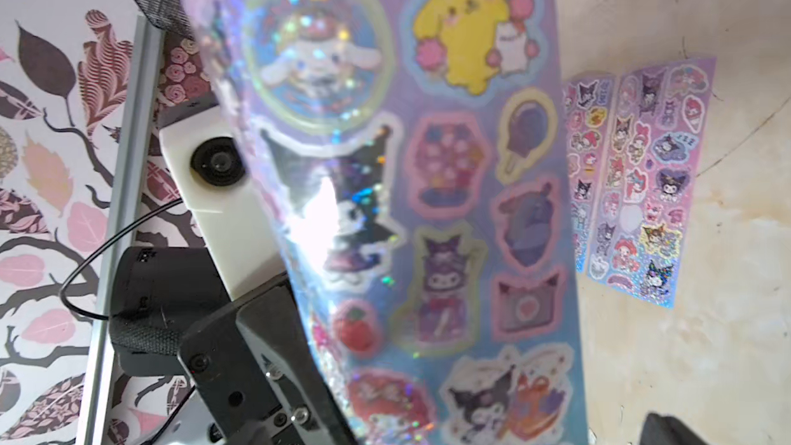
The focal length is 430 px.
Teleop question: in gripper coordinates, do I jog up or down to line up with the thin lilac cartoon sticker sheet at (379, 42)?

up

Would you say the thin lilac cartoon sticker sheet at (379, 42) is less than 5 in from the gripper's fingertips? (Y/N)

Y

